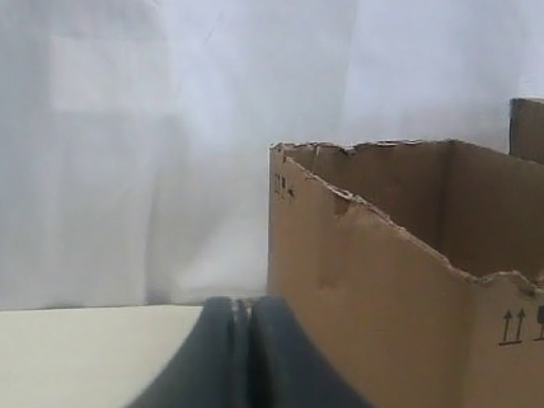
Camera-to-surface at (282, 14) range? Around 657 millimetres.
Find a cardboard box and give the pixel. (395, 296)
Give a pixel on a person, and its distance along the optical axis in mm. This photo doesn't show any person.
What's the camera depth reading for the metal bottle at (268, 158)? This photo doesn't show any metal bottle.
